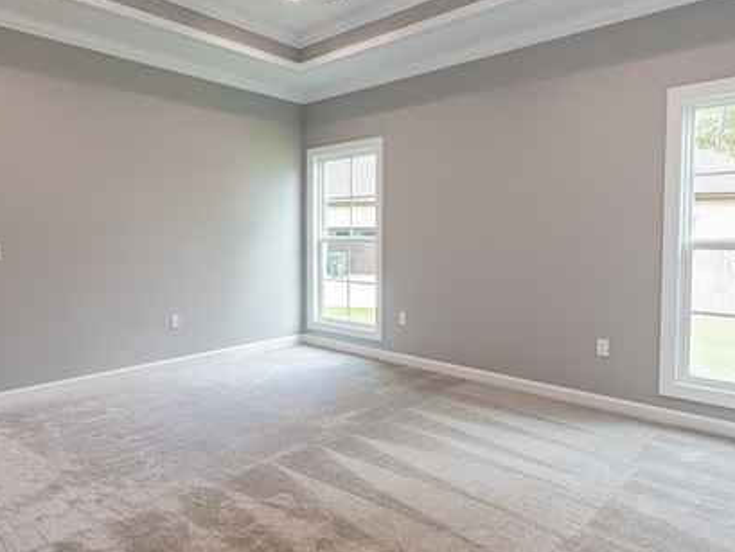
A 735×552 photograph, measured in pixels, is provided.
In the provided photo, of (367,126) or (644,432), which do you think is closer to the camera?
(644,432)

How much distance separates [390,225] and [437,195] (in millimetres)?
608

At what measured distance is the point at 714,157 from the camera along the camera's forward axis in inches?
133

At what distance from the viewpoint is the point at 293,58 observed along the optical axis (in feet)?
15.5

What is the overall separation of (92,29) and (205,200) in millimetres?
1697

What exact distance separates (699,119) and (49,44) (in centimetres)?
471

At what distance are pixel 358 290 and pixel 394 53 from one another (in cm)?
240

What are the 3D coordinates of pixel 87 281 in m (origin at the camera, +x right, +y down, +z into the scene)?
(-2.33, 0.04, 4.01)

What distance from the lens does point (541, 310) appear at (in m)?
4.05

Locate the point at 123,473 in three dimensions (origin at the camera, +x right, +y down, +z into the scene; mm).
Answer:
(-1305, 1048, 2619)

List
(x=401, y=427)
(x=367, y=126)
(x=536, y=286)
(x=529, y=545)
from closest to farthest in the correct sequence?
(x=529, y=545) < (x=401, y=427) < (x=536, y=286) < (x=367, y=126)

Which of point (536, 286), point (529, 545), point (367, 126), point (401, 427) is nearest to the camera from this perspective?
point (529, 545)

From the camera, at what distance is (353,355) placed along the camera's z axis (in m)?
5.30

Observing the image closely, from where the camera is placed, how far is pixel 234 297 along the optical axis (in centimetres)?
514

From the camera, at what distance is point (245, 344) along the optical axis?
5261 mm

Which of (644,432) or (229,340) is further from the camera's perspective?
(229,340)

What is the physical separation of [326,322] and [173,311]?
1.73m

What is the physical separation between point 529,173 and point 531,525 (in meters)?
2.67

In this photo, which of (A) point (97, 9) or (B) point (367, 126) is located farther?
(B) point (367, 126)

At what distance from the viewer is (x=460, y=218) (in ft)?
14.7

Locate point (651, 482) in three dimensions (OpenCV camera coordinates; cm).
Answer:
(145, 106, 271)

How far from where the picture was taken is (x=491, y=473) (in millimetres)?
2749

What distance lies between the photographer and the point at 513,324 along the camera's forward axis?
4215mm
